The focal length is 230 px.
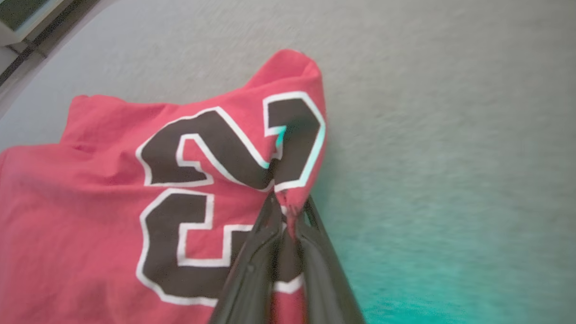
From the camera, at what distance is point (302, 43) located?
0.548 feet

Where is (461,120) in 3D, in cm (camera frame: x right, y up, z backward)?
(7.9, 1.9, -10.8)

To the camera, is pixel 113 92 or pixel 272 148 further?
pixel 113 92

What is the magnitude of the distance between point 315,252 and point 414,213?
5.3 cm

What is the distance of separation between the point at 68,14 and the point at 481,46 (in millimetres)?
2429

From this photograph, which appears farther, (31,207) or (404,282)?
(31,207)

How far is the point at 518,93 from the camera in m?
0.106

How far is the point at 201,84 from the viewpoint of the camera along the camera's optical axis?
17.8 cm

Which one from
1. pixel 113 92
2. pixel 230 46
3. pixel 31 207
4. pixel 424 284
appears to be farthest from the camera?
pixel 113 92

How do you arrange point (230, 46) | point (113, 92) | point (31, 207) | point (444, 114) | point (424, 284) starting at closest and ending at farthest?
point (424, 284) < point (444, 114) < point (31, 207) < point (230, 46) < point (113, 92)

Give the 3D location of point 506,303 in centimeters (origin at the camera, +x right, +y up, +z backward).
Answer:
(7.6, -4.8, -7.5)

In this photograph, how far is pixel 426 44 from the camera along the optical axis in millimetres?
135

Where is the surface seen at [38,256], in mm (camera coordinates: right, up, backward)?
(-139, -52, -120)

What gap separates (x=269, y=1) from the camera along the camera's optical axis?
213mm

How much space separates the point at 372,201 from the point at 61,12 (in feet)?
7.930

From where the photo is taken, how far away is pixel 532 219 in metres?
0.083

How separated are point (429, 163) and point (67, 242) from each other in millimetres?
189

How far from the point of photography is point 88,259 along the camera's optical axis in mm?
114

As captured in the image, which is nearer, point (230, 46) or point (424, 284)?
point (424, 284)

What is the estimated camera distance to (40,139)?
0.227 m

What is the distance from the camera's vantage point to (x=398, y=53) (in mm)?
137

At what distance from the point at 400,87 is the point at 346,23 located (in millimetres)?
70

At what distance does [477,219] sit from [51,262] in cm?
20.6
